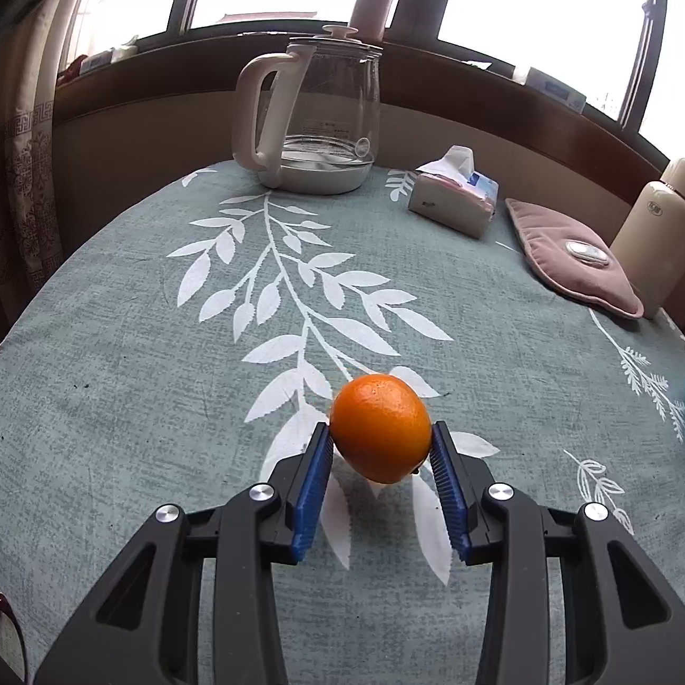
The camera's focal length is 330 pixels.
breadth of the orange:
34 mm
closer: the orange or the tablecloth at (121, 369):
The orange
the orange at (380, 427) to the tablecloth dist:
138 mm
